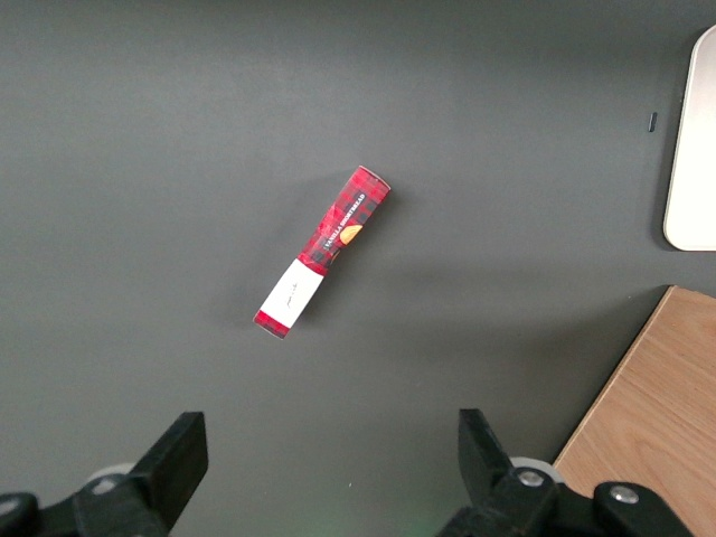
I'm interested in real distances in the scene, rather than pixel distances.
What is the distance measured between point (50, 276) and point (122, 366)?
147mm

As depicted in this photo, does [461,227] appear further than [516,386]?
No

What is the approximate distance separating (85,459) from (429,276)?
0.565 m

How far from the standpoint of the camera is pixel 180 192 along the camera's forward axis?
53.2 centimetres

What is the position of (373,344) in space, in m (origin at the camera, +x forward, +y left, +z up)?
(0.586, -0.016, -0.094)

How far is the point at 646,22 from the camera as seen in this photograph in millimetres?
489

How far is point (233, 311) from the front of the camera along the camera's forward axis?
57.1 cm

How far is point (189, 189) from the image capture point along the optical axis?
1.742ft

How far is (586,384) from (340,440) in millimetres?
358

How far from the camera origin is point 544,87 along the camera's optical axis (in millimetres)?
504

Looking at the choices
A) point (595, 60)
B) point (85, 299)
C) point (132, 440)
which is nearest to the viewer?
point (595, 60)

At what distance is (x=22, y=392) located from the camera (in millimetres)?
594

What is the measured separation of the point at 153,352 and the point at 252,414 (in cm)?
15.8

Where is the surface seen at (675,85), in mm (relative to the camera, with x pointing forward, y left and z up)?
(506, -368, 221)

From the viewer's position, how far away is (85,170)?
52.3cm

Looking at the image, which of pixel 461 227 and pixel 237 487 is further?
pixel 237 487

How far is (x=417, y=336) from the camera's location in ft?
1.915

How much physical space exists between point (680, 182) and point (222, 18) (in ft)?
1.900

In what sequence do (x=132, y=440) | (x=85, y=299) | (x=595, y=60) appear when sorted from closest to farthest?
1. (x=595, y=60)
2. (x=85, y=299)
3. (x=132, y=440)

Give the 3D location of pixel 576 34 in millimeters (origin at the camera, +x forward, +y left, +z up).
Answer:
(490, -245, 273)

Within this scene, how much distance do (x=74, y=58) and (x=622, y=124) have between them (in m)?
0.644

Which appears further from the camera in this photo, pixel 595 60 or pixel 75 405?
pixel 75 405

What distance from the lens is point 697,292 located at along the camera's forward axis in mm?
540
